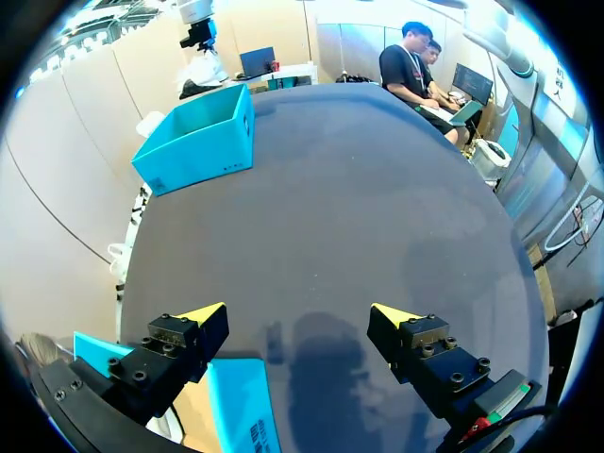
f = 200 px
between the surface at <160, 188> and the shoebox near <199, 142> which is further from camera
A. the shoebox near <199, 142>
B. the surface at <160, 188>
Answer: B
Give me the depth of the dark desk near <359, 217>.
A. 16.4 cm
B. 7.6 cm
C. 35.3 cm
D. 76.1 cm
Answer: C
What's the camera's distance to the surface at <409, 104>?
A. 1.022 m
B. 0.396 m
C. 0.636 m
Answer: A
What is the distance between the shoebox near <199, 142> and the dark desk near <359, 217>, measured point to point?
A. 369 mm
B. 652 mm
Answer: A
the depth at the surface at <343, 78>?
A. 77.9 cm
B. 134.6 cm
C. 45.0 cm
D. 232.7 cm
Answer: B
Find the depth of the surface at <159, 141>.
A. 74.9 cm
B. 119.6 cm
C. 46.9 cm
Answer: C
